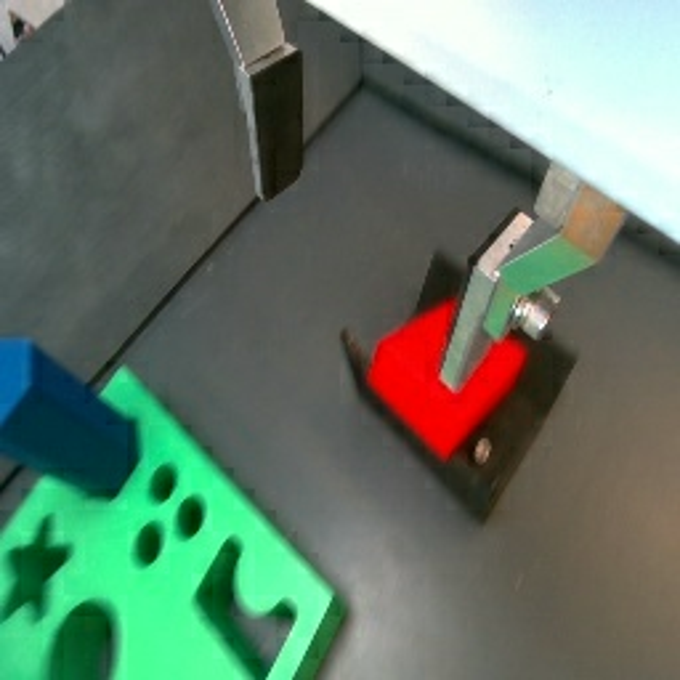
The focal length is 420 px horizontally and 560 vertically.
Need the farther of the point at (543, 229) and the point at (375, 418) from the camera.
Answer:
point at (375, 418)
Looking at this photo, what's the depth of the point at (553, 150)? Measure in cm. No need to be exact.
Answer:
7
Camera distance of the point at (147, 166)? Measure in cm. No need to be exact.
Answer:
41
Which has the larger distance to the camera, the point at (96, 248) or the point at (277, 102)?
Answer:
point at (96, 248)
